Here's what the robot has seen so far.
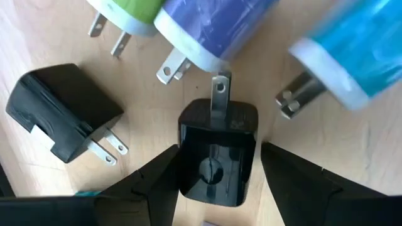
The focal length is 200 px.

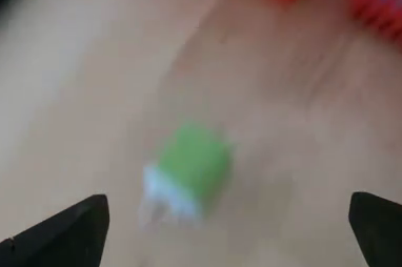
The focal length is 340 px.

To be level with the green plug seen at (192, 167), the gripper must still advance 0.063 m.
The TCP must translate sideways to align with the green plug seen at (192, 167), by 0.013 m to the left.
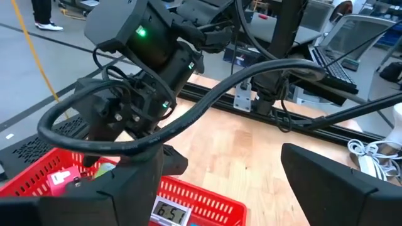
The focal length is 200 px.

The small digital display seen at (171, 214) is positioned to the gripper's left.
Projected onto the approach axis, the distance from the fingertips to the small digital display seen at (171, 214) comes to 0.141 m.
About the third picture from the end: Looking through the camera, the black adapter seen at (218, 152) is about 0.087 m away.
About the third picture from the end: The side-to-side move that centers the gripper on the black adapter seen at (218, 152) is 0.003 m to the left.
